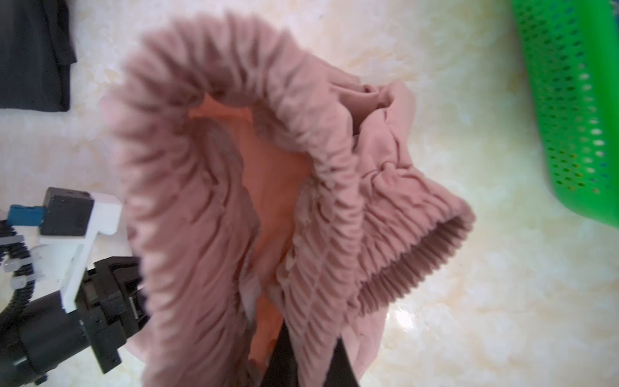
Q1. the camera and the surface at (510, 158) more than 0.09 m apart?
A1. Yep

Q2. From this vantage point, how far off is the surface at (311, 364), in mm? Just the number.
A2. 61

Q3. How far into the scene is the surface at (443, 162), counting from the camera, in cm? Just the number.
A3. 22.7

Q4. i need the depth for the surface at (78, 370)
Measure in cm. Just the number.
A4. 32.7

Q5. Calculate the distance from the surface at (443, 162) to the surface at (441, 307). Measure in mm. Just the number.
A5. 146

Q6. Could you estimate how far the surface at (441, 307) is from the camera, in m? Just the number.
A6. 0.234

